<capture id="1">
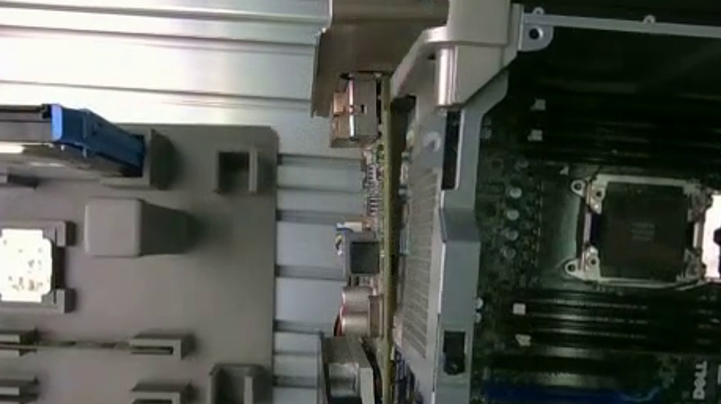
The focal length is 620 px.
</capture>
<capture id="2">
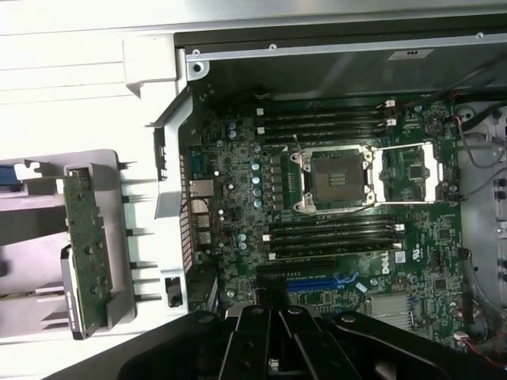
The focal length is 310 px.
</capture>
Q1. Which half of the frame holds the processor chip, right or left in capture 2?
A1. right

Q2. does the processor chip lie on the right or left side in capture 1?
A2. left

